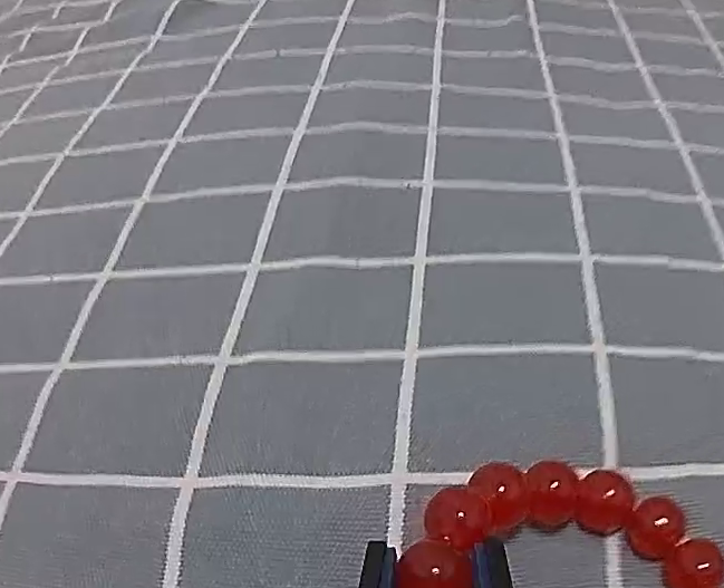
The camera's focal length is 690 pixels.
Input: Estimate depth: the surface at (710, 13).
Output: approximately 34.7 cm
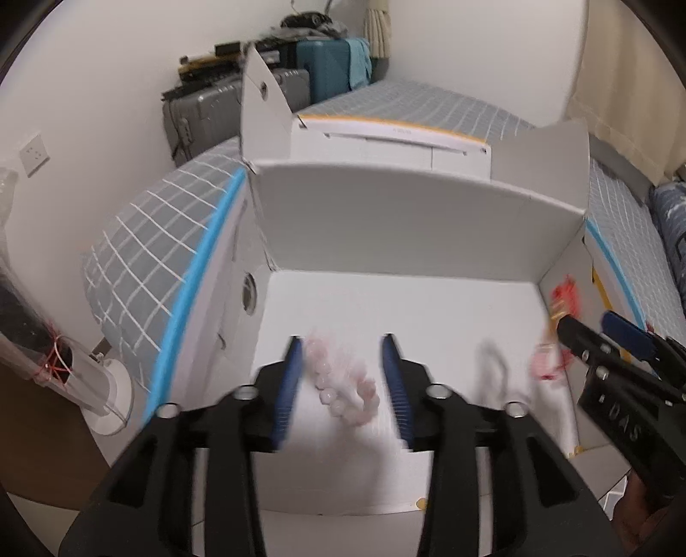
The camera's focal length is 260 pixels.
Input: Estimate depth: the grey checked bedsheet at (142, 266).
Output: approximately 25.6 cm
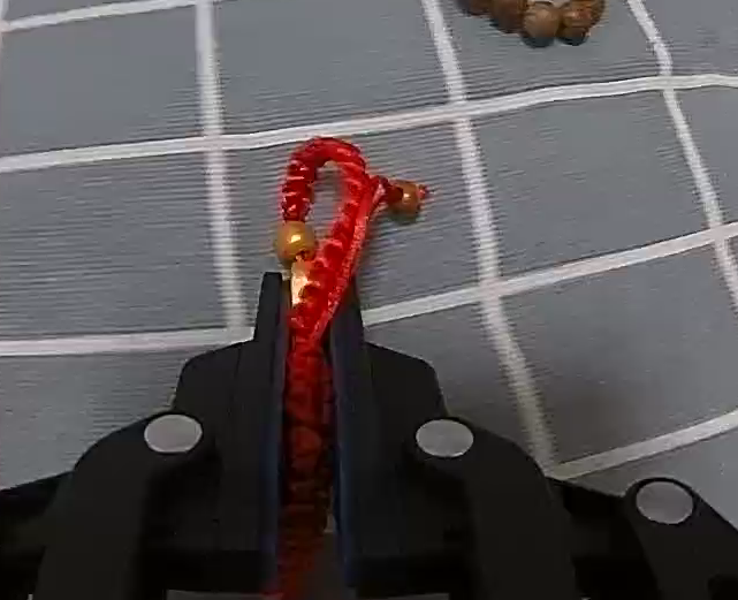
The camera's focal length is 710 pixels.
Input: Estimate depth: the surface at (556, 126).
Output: approximately 13.6 cm
